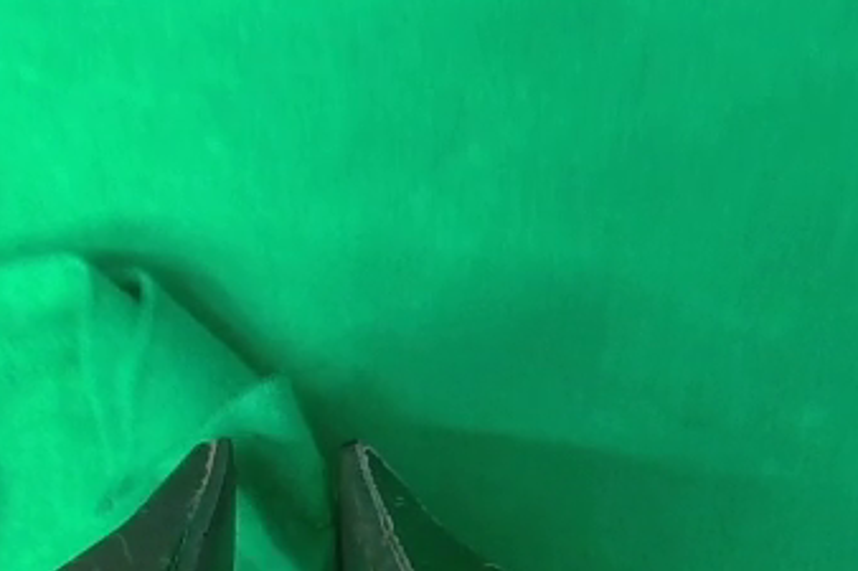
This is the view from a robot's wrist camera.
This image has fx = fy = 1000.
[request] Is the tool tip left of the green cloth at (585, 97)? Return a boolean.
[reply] True
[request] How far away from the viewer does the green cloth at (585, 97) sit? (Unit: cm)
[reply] 13.2
